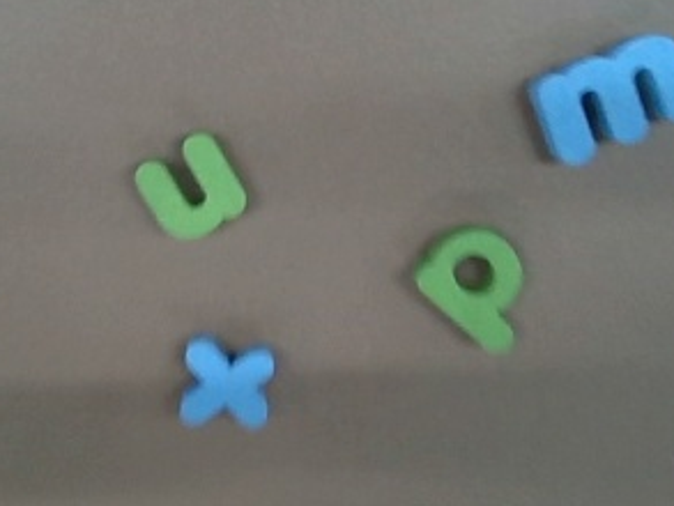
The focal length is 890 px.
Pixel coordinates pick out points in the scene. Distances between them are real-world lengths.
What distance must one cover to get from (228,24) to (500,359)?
11.8 centimetres

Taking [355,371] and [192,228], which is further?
[355,371]

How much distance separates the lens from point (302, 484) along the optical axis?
0.261 m

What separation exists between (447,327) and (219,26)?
0.337 ft

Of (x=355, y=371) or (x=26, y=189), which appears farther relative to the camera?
(x=355, y=371)

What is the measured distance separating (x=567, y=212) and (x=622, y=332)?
0.125 feet

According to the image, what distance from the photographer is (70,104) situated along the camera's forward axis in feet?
0.747

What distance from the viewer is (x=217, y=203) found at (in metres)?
0.231

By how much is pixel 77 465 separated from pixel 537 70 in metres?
0.168

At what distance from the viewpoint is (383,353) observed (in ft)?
0.833

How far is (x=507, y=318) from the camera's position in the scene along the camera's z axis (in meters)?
0.255

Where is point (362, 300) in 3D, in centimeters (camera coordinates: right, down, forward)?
(0.6, 1.3, 24.9)

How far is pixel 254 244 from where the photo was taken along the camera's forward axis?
242mm

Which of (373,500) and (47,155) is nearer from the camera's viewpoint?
(47,155)

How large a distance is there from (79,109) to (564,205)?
5.18 inches

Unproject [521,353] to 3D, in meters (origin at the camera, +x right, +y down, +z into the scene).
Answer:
(0.050, 0.028, 0.258)

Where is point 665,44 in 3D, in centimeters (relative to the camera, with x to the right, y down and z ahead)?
(8.0, -5.2, 23.3)

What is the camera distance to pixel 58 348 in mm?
244

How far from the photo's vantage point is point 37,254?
0.776 feet

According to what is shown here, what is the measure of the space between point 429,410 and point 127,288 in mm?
92

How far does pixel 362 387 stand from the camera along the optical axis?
10.07 inches
